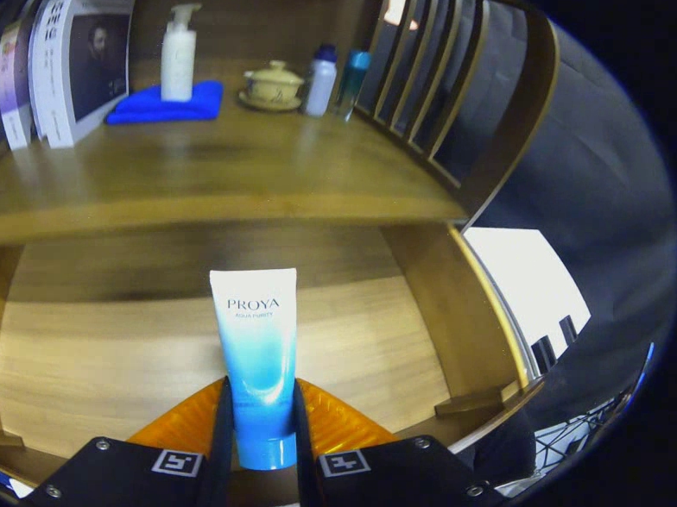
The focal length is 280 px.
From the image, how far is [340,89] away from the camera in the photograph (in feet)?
1.21

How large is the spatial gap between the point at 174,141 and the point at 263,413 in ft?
0.88

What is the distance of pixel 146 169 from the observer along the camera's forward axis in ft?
0.59

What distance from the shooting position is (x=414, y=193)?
0.918 feet

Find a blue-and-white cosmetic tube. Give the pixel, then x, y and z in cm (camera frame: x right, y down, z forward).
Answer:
(258, 347), at (-3.5, 5.0, 11.9)

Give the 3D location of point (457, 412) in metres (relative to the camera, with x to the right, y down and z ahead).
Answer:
(0.138, 0.179, 0.229)

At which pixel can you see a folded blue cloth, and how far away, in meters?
(163,106), 0.235 meters

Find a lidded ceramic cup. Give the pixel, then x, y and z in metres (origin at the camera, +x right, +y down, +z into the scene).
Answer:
[272, 84], at (-0.063, -0.240, 0.284)

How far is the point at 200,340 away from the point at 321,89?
36.9 centimetres

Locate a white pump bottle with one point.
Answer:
(179, 50)

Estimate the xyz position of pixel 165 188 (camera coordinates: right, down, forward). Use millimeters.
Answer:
(-122, -57, 173)

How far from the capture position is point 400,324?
315 millimetres

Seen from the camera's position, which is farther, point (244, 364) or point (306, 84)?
point (306, 84)

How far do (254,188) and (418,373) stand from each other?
0.27 metres

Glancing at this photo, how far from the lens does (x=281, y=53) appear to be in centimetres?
34.3

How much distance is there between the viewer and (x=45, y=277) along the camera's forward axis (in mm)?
175

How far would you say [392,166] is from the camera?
309mm

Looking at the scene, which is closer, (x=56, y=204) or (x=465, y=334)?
(x=56, y=204)

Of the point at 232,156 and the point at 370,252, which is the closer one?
the point at 232,156

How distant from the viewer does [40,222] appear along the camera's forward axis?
111mm

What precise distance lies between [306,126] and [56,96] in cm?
29.4
